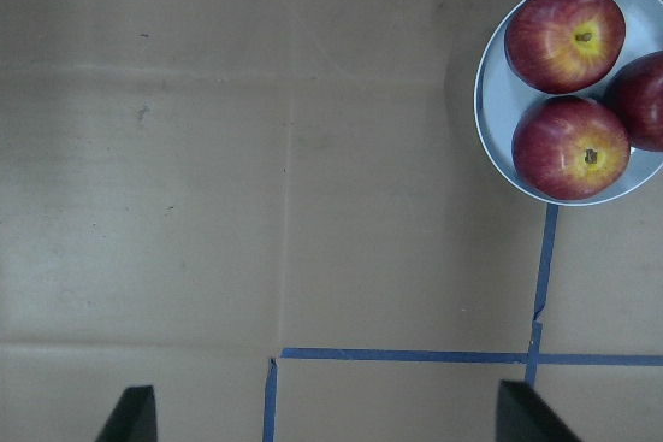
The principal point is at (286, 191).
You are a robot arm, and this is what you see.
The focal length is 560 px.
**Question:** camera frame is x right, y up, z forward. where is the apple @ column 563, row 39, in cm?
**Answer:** 19.4, 10.7, 38.9

